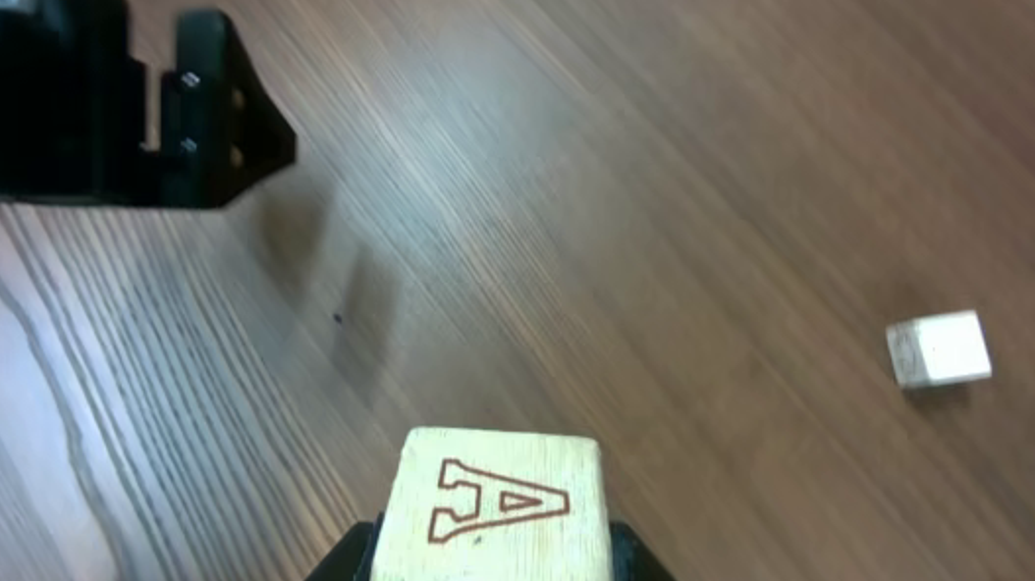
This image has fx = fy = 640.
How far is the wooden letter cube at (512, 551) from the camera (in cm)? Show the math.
Actual size: about 3.0 cm
Edge pixels: (376, 551), (609, 551)
Apparent size = 609 - 376 = 233 px
Distance from the camera = focal length * actual size / apparent size = 640 * 3.0 / 233 = 8.2 cm
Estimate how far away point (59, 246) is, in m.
0.371
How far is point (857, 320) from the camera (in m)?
0.337
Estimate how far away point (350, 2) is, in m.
0.386
